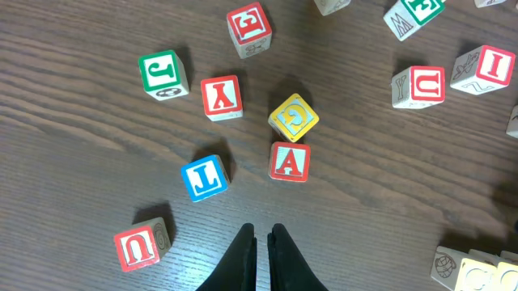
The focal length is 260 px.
If the block at (163, 69) shifted slightly left in the frame, would the horizontal distance between the block at (163, 69) and the yellow cube at (292, 120) shrink?
No.
Horizontally in the camera view, the space between the blue-faced cube at (204, 174) and the yellow cube at (292, 120) lies on which side of the yellow cube at (292, 120), right or left?
Left.
Sorting the block at (163, 69) and the blue-faced cube at (204, 174) by pixel row counted from the top, largest first, which ends up first in the list: the blue-faced cube at (204, 174) or the block at (163, 69)?
The blue-faced cube.
